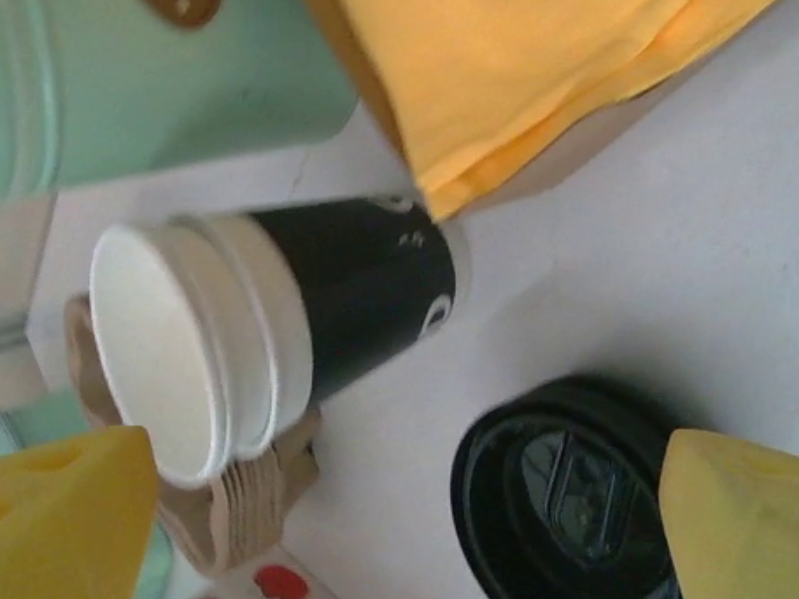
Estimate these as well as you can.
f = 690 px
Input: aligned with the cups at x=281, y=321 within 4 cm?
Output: No
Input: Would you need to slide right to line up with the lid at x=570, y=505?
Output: Yes
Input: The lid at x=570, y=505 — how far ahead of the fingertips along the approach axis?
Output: ~10.0 cm
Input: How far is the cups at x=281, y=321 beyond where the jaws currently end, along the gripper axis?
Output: ~10.6 cm
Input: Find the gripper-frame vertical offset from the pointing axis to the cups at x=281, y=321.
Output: Down by 5.3 cm
